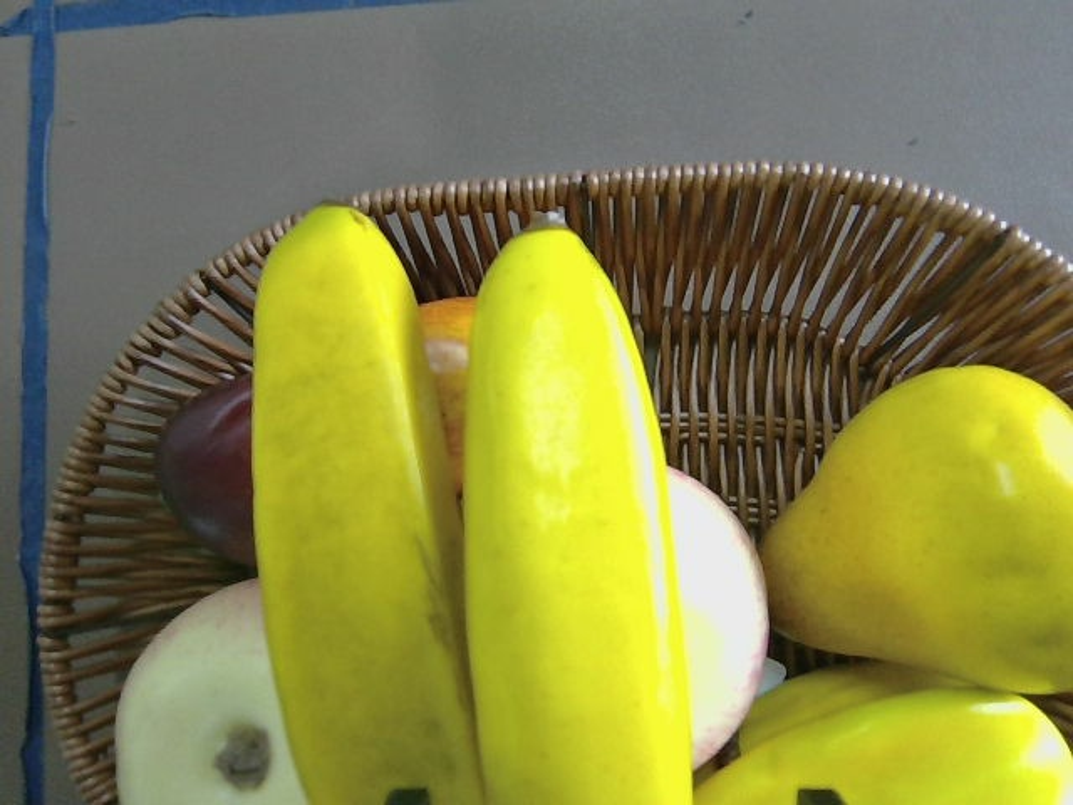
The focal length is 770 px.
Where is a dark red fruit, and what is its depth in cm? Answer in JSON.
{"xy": [203, 451], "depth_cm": 20.0}
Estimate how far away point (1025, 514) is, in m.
0.160
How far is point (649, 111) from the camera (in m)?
0.248
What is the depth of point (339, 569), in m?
0.149
